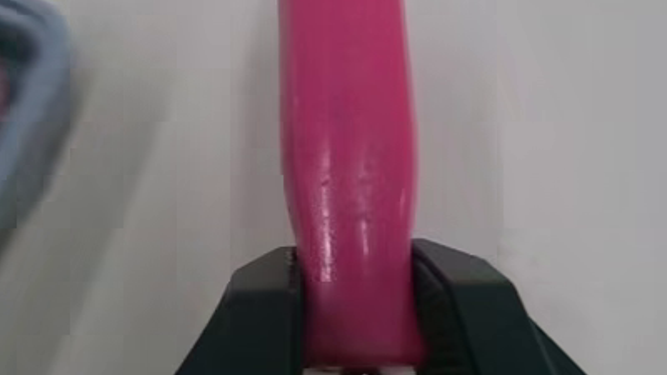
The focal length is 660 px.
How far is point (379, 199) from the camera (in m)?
0.093
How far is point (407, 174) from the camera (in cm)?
9.7
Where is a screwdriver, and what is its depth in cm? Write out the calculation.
Pixel: (342, 85)
Edges: (296, 232), (410, 227)
Span in the image = √((410 - 296)² + (232 - 227)²) = 114 px
True span ≈ 1.7 cm
Distance from the camera = focal length · true span / span in the image = 660 · 1.7 / 114 = 9.8 cm
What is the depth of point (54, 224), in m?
0.144
